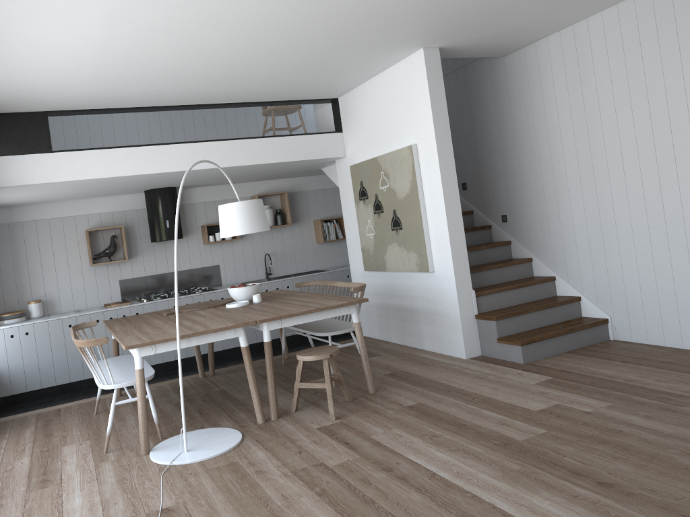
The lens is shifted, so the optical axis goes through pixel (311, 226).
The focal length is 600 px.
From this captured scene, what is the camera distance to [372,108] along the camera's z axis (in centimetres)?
632

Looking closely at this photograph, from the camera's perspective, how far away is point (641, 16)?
472cm

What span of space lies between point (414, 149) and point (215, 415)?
297 centimetres

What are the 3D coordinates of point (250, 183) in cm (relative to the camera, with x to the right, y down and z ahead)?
(-87, -62, 852)

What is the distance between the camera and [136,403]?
543 cm

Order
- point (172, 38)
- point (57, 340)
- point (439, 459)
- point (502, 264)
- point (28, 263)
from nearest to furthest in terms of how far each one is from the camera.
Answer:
point (439, 459), point (172, 38), point (502, 264), point (57, 340), point (28, 263)

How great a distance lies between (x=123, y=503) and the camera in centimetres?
327

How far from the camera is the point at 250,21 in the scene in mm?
4147

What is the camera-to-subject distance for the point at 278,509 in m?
2.94

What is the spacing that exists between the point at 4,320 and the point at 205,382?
2730mm

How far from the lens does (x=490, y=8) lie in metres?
4.57

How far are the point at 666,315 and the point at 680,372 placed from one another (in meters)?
0.80

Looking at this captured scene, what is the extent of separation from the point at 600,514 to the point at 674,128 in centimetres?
328

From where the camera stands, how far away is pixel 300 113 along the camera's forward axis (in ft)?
22.6

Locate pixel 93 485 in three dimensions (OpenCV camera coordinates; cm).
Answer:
(-131, 157, 360)

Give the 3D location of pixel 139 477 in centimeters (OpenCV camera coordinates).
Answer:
(-103, 153, 362)

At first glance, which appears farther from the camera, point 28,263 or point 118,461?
point 28,263

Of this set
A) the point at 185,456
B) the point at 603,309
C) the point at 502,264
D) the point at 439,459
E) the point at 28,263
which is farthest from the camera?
the point at 28,263

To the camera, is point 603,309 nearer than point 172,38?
No

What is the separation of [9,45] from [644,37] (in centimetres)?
472

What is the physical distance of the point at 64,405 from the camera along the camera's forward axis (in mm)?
5740

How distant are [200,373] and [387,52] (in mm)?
3656

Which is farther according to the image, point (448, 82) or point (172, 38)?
point (448, 82)
